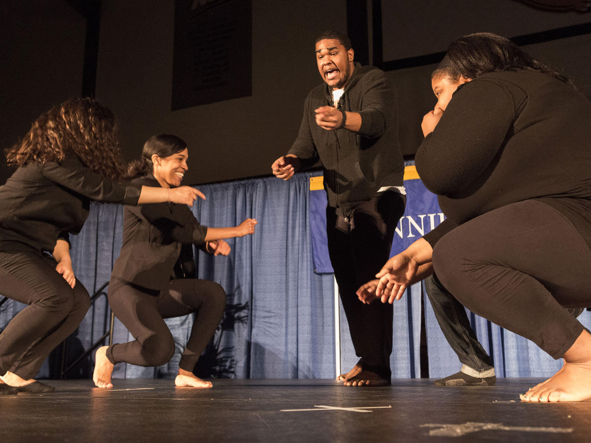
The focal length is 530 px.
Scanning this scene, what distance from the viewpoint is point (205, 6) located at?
595 centimetres

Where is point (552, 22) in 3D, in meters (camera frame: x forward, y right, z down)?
(4.33, 2.10, -1.63)

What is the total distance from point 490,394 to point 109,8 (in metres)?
6.57

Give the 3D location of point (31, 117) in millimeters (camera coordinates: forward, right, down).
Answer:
(6411, -3242, -1283)

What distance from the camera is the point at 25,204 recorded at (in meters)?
1.92

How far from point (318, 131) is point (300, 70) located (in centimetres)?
310

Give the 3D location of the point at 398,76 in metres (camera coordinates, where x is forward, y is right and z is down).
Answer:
(4.85, 0.95, -1.33)

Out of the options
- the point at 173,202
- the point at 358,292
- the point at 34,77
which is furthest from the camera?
the point at 34,77

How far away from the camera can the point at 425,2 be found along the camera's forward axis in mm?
4727

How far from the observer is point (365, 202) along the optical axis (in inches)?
85.7

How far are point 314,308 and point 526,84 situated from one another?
3.81m

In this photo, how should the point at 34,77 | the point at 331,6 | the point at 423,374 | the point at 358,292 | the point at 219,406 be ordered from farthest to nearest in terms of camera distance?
the point at 34,77, the point at 331,6, the point at 423,374, the point at 358,292, the point at 219,406

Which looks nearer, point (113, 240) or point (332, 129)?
point (332, 129)

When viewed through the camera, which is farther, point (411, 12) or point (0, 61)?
point (0, 61)

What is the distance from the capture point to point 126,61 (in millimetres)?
6256

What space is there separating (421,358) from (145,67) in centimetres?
444

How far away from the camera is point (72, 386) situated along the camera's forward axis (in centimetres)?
274

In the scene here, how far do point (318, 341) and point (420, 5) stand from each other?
3.16 m

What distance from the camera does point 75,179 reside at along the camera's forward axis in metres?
1.96

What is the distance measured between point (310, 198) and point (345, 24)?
5.79 feet

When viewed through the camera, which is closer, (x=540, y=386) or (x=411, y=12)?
(x=540, y=386)

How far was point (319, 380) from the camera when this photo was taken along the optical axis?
326 centimetres

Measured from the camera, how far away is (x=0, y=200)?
1917mm
